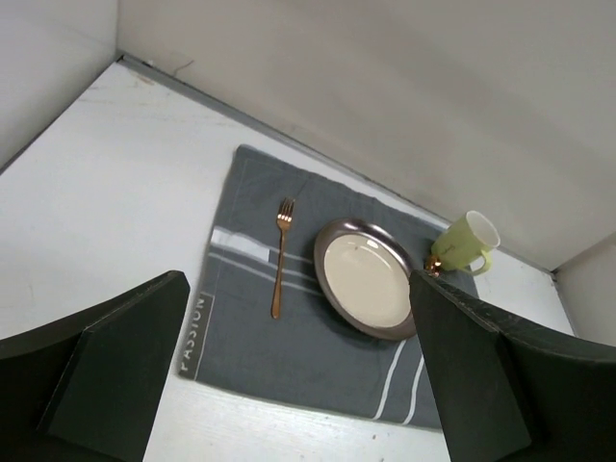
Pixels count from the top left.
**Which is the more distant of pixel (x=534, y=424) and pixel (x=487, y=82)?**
Pixel (x=487, y=82).

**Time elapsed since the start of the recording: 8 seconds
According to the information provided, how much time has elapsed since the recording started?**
The elapsed time is 8 seconds.

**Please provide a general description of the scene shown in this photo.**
A dark grey placemat with white stripes and lettering lies on a white surface bordered by pale walls. A fork and a round plate with a dark rim rest on the placemat, and a light green cup is near its far right corner. Two dark gripper fingers extend into the view from the lower edges.

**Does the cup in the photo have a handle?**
Yes, the cup has a handle.

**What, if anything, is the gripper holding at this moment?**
The gripper is not holding anything.

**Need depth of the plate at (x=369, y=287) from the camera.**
61.2 cm.

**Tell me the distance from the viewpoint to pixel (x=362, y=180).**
80.9 cm.

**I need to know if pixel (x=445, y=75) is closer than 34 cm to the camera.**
No.

